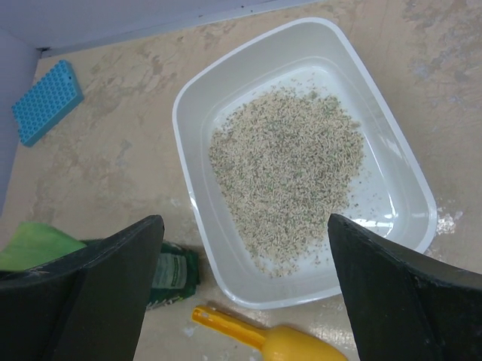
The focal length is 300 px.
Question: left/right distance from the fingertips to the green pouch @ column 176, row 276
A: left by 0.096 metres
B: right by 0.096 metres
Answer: A

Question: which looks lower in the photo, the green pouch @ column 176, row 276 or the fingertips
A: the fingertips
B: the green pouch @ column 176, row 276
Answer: B

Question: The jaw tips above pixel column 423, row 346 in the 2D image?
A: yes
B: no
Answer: A

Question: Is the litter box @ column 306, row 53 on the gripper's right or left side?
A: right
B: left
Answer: A

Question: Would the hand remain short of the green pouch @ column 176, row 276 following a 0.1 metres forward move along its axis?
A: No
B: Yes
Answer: A

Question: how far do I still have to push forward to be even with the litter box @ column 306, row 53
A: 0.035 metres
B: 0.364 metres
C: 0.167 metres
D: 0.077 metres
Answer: B

